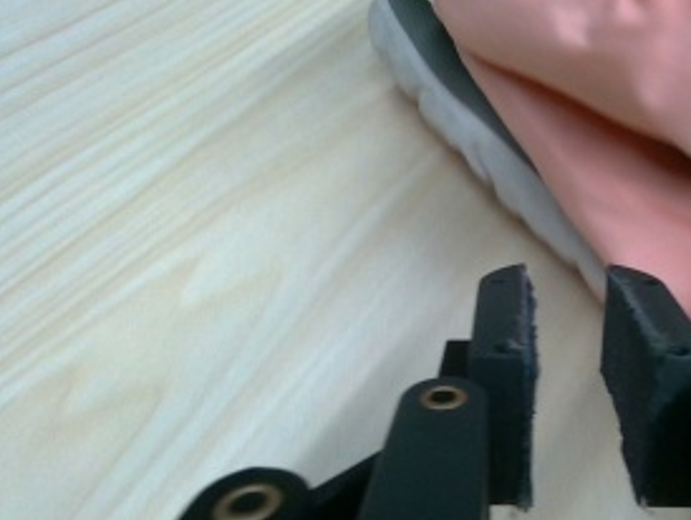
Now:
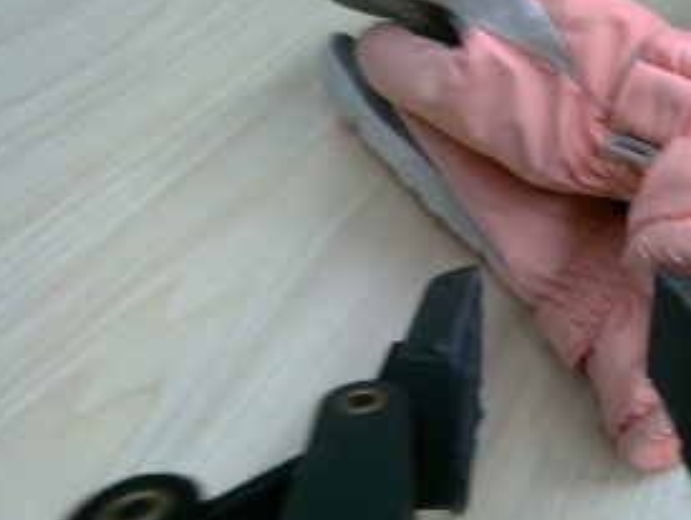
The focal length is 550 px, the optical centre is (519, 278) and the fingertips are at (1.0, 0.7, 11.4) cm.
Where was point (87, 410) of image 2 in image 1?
[78, 410]
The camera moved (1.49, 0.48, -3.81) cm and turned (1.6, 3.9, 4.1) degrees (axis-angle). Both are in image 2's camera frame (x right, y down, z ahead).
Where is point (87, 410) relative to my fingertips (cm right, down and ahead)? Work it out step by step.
In image 1: (78, 410)
Lens distortion: small
With the camera's turn undone = (78, 410) rotated by (-1.6, -3.9, -4.1) degrees = (21, 470)
Parallax in x = 21 - 87 = -66 px
Pixels from centre = 21 - 519 = -498 px
Depth = (focal length · move right - pixels from centre · move ahead) / parallax = (550 · 1.49 - (-498) · (-3.81)) / (-66) = (819.5 - 1897.38) / (-66) = -1077.88 / (-66) = 16.3 cm
Right of the camera ≈ -13.0 cm
Down from the camera ≈ 4.0 cm
From the fingertips = (right, down, depth) - fingertips = (-13.0, 4.0, 16.3) - (1.0, 0.7, 11.4) = (-14.0, 3.3, 4.9) cm
Between the fingers? no
